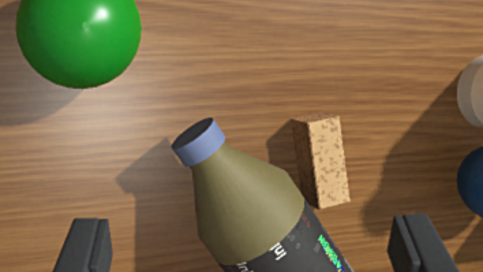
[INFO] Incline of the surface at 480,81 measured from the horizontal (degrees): 90
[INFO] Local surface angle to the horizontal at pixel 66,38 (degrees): 21
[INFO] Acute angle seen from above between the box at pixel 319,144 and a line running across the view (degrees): 81
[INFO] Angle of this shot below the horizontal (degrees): 68
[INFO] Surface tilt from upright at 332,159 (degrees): 90
